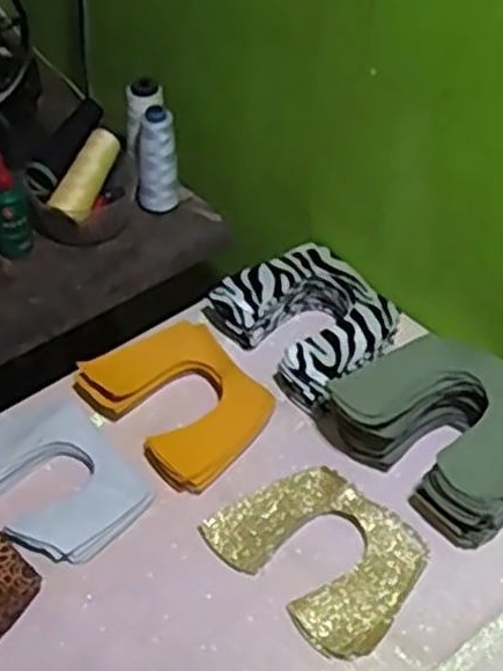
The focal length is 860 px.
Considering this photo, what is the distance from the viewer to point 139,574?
0.670 m

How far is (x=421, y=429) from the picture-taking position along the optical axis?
0.788 m

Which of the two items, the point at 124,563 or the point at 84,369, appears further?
the point at 84,369

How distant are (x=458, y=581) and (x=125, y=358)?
1.197 ft

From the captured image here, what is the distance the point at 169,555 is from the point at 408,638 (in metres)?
0.201

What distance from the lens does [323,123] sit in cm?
90.5

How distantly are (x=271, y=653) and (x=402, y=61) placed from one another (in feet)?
1.687

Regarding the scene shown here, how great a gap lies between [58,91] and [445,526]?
0.792 m

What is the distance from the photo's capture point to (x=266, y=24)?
0.926 meters

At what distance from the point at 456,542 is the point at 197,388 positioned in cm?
28.1

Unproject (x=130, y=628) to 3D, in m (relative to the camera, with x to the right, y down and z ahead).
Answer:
(-0.094, 0.227, 0.632)

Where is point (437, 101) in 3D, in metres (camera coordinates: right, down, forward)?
(0.156, -0.192, 0.792)

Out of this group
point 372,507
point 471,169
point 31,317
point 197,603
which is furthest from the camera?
point 31,317

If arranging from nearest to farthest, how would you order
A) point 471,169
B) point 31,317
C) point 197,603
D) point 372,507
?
point 197,603
point 372,507
point 471,169
point 31,317

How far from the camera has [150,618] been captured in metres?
0.639

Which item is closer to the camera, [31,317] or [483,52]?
[483,52]

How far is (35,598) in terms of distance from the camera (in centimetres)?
64.9

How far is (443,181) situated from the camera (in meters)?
0.817

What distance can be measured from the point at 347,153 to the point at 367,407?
0.967 ft

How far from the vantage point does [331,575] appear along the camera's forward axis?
676 mm

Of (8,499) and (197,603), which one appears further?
(8,499)

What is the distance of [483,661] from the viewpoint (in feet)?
2.077

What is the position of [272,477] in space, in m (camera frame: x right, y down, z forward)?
(0.018, 0.127, 0.751)
